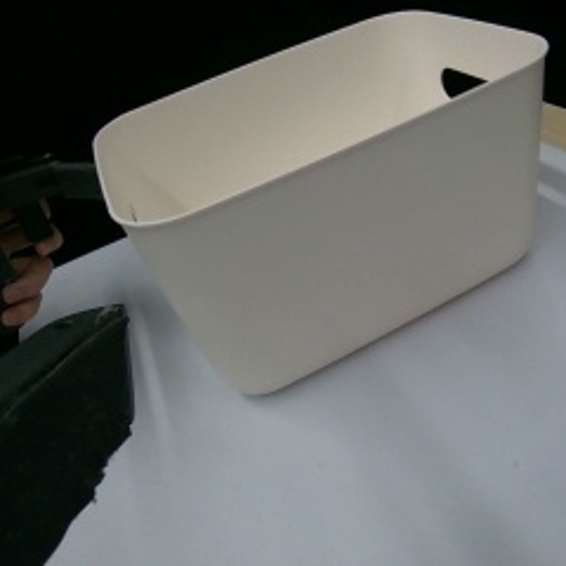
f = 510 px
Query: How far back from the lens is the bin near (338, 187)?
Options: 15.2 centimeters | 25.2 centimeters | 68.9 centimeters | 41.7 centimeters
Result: 25.2 centimeters
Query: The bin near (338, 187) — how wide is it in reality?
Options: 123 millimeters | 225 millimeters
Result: 225 millimeters
